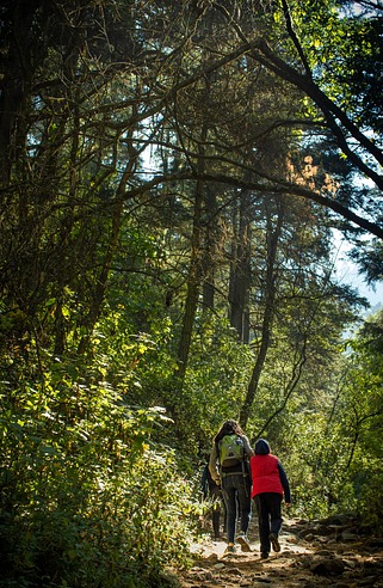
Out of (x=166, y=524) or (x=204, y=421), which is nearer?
(x=166, y=524)

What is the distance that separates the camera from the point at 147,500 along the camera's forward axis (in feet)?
24.8

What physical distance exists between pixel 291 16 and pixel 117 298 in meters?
6.33

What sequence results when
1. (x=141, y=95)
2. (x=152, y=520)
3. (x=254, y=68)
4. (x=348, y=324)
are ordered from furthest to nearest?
(x=348, y=324), (x=254, y=68), (x=141, y=95), (x=152, y=520)

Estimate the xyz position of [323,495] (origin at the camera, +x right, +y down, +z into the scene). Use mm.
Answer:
(4365, 6625, 20945)

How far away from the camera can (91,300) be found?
31.7ft

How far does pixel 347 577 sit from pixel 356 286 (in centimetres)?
1671

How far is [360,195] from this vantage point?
15299 mm

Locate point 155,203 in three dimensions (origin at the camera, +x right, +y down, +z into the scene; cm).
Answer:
(-71, -178, 1283)

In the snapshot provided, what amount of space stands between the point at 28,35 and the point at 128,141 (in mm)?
1858

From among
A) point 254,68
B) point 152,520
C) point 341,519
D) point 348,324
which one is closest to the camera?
point 152,520

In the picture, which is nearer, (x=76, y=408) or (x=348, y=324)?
(x=76, y=408)

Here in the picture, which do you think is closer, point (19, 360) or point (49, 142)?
point (19, 360)

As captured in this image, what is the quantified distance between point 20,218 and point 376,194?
36.9 feet

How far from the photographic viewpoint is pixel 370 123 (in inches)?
408

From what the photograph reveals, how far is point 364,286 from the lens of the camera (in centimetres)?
2019

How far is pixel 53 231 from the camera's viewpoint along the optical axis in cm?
766

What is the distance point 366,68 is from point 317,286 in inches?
335

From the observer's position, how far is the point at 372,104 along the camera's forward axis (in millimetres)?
10229

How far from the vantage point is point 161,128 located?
10351mm

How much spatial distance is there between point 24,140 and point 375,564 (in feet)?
22.8

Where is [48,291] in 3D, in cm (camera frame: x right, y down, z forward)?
(-164, -3, 736)

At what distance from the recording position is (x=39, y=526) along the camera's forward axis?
4.98 metres
